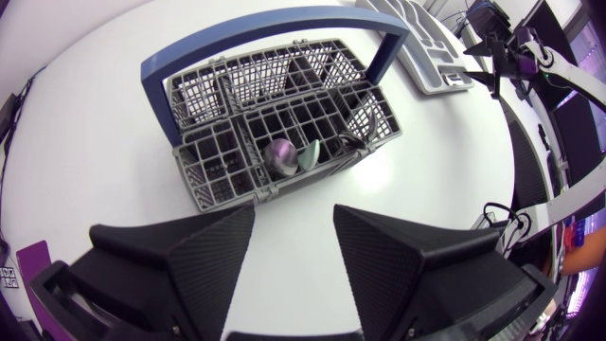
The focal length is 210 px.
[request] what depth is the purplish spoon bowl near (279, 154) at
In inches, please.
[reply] About 6.2 inches
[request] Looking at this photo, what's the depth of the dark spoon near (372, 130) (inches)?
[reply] About 7.3 inches
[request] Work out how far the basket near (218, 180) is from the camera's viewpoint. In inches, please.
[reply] About 6.5 inches
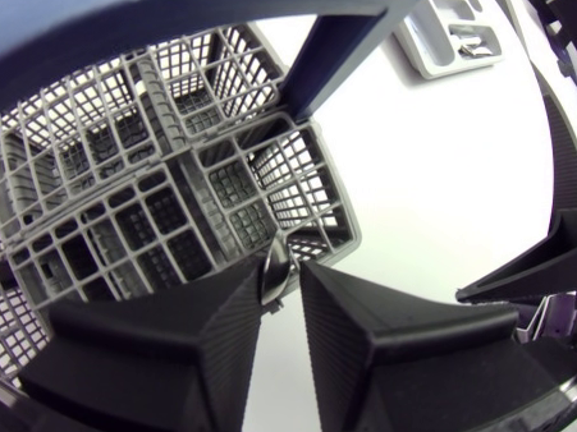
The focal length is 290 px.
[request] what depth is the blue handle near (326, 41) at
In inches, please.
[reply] About 2.8 inches
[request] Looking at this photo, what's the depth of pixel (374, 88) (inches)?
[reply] About 11.2 inches
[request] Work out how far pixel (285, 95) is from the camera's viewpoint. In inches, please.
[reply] About 4.6 inches
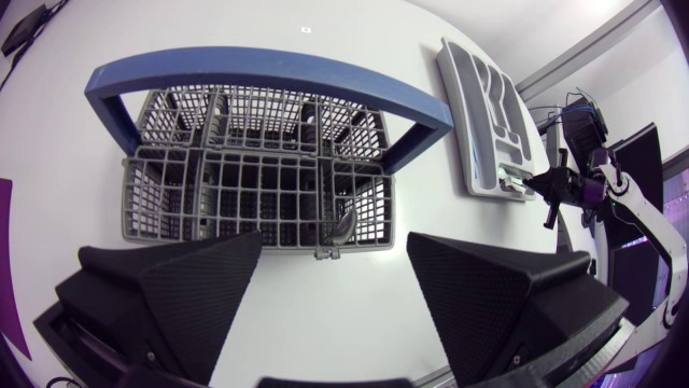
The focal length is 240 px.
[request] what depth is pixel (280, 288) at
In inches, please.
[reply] About 10.3 inches
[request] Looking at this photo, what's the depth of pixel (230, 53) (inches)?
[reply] About 3.3 inches
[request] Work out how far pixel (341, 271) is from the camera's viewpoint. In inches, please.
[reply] About 11.4 inches
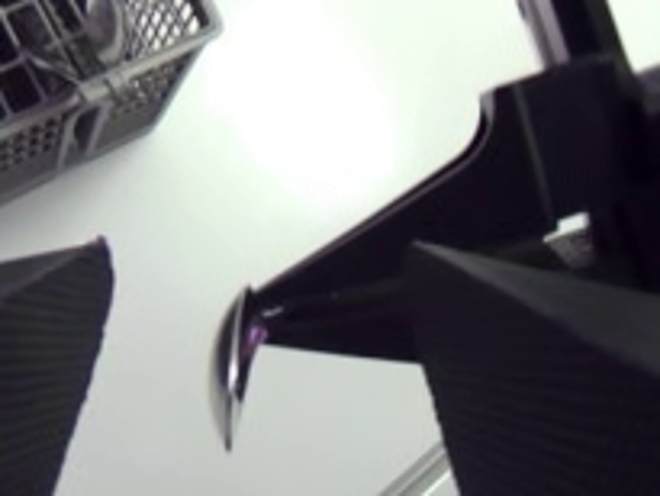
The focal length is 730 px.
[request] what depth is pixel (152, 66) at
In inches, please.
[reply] About 10.5 inches
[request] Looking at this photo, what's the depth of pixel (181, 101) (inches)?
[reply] About 15.6 inches
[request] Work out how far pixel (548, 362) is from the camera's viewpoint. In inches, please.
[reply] About 2.9 inches
